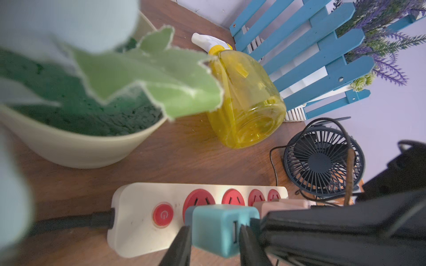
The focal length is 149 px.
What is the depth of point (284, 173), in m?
0.325
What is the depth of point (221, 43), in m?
0.303
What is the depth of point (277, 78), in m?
0.296
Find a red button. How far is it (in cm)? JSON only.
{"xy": [163, 215], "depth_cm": 12.2}
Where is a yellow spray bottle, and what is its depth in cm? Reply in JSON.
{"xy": [249, 110], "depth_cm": 17.3}
